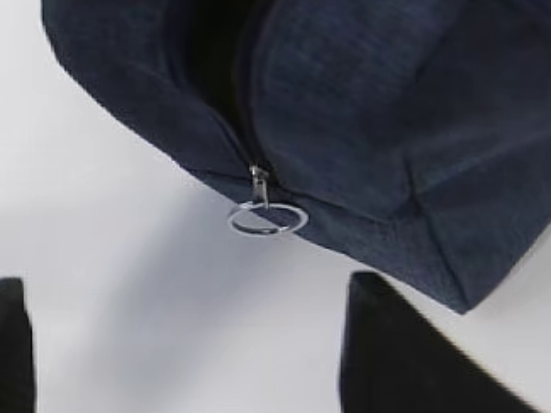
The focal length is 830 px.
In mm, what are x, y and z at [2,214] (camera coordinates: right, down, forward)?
(-143, 4, 426)

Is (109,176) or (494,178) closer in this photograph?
(494,178)

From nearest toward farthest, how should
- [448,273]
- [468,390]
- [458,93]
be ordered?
1. [468,390]
2. [458,93]
3. [448,273]

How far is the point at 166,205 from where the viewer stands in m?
0.403

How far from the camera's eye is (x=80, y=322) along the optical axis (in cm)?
40.1

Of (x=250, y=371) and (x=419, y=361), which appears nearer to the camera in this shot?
(x=419, y=361)

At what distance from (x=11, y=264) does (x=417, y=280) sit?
20.9 centimetres

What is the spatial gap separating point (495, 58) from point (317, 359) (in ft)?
0.600

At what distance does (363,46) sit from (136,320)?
22.2cm

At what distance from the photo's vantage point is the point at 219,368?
1.242 feet

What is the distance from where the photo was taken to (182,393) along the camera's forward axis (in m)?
0.380

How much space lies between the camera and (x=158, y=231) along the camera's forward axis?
40.1 centimetres

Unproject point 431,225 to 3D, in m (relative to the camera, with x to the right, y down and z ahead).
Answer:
(0.050, 0.006, 0.278)

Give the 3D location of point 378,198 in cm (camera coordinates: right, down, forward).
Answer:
(3.0, -0.2, 24.7)

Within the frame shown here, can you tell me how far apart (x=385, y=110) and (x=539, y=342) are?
0.167 meters

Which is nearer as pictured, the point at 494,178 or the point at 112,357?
the point at 494,178

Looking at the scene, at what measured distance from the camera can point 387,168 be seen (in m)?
0.234

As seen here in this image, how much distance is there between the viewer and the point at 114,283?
0.401m

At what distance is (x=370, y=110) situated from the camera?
0.221 meters

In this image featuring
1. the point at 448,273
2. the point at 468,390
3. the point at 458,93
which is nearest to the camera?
the point at 468,390

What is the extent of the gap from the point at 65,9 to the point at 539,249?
214mm

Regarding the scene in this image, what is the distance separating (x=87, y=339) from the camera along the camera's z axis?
0.398m

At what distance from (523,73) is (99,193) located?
0.241 metres
